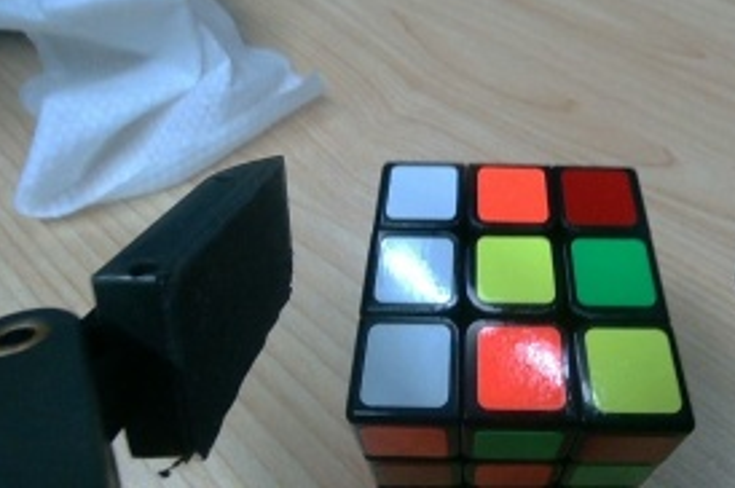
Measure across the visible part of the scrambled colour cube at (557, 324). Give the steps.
Actual size ≈ 4.5 cm
Opposite edges: (360, 324), (666, 324)
Apparent size = 666 - 360 = 306 px
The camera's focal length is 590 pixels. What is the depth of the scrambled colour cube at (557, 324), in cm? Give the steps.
Distance = focal length * actual size / apparent size = 590 * 4.5 / 306 = 8.7 cm
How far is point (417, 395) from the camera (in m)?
0.079
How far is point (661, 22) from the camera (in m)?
0.259
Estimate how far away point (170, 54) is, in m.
0.197
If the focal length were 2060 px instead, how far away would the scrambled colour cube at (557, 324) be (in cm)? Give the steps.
Distance = focal length * actual size / apparent size = 2060 * 4.5 / 306 = 30.3 cm
